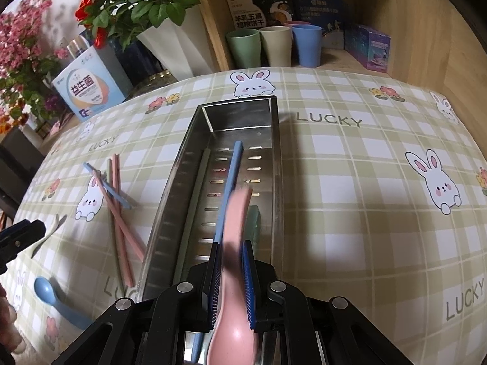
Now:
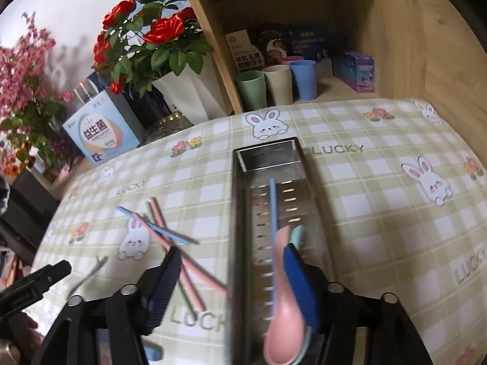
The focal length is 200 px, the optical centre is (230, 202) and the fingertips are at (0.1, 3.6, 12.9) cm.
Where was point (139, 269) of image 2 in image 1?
[88, 230]
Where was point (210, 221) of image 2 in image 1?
[160, 184]
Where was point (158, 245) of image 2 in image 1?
[107, 206]
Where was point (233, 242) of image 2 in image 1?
[161, 213]
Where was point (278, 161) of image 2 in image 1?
[252, 122]
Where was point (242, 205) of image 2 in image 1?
[196, 168]
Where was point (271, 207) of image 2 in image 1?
[229, 175]
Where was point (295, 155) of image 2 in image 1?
[272, 117]
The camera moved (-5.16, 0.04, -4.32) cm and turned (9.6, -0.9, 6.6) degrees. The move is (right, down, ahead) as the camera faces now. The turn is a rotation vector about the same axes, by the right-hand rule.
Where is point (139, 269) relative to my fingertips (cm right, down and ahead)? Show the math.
In image 1: (88, 230)
Lens distortion: too large to triangulate
Estimated depth ≈ 25.1 cm
Right of the camera ≈ -13.0 cm
Down from the camera ≈ 9.5 cm
Offset = (right, down, depth) - fingertips = (-13.0, 9.5, 25.1) - (0.1, 3.6, 12.9) = (-13.1, 5.9, 12.2) cm
Between the fingers? no
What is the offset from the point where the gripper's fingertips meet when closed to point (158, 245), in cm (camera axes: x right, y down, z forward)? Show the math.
In image 1: (107, 206)
Lens distortion: too large to triangulate
Estimated depth ≈ 26.9 cm
Right of the camera ≈ -10.3 cm
Down from the camera ≈ 6.2 cm
Offset = (right, down, depth) - fingertips = (-10.3, 6.2, 26.9) - (0.1, 3.6, 12.9) = (-10.4, 2.6, 14.0) cm
Between the fingers? no
